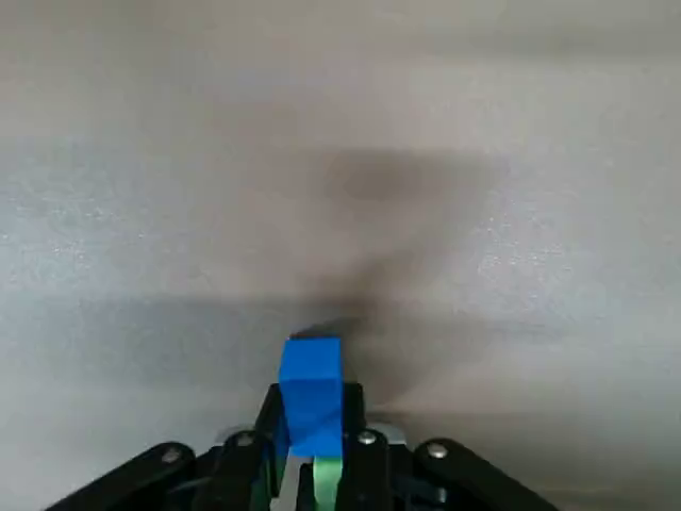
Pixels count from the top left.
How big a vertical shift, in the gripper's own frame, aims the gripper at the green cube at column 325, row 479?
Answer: 1.8 cm down
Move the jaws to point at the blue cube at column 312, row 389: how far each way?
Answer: 0.0 cm left, 1.9 cm up
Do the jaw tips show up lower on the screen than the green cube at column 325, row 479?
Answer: no
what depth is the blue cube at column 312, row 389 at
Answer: roughly 12.3 cm
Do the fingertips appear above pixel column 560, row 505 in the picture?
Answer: yes
